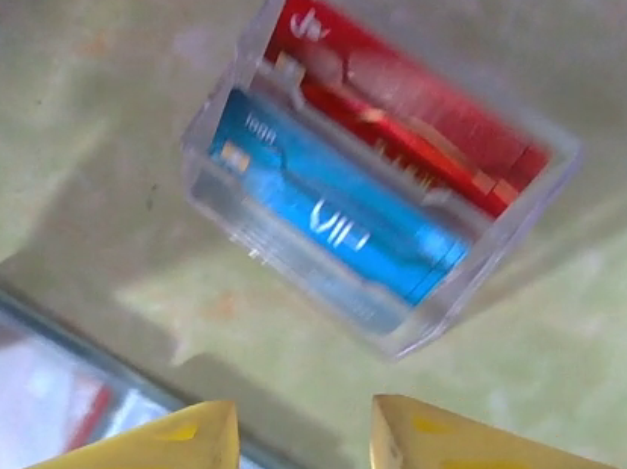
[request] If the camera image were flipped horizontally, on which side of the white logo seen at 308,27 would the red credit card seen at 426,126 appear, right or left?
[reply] Left
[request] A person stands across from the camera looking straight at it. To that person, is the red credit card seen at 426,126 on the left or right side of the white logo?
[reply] Left
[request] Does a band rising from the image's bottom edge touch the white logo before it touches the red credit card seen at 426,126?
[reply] No
